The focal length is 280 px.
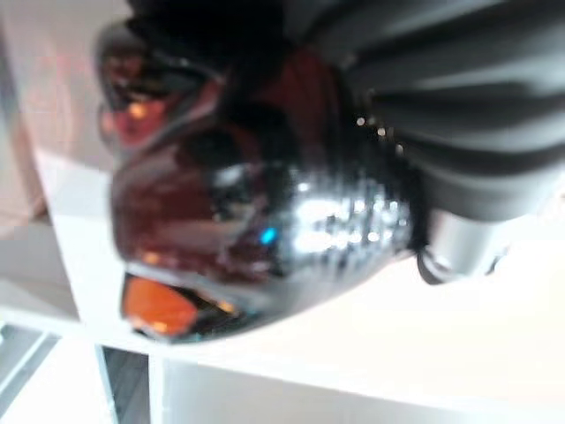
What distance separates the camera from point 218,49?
0.202ft

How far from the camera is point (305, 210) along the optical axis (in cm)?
6.6

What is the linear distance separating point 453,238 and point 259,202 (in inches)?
2.16

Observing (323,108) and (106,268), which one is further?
(106,268)

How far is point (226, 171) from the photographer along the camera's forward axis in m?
0.057

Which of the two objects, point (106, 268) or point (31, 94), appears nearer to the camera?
point (31, 94)

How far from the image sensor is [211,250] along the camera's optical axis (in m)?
0.062

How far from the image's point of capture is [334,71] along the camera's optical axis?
0.062 metres

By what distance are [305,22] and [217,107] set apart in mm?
26

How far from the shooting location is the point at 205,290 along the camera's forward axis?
0.067 m

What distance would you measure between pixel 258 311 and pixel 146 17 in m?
0.073

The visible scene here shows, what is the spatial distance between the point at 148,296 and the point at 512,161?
8.5 centimetres

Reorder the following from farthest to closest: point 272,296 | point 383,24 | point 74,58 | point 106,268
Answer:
point 106,268, point 74,58, point 272,296, point 383,24

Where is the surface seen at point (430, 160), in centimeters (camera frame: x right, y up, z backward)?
(3.2, 1.5, -6.3)

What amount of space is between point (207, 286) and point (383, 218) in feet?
0.158

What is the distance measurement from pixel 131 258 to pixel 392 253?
6.6cm

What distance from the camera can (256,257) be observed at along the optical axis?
63 mm

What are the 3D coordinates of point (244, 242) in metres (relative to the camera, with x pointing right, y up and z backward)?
(-0.010, -0.003, -0.062)

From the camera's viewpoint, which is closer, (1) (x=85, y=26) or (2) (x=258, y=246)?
(2) (x=258, y=246)

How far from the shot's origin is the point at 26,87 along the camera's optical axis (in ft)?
0.332

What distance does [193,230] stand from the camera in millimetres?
60

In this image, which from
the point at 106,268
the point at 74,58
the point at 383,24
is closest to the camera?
the point at 383,24

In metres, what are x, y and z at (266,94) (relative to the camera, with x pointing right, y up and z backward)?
(-0.005, 0.029, -0.060)
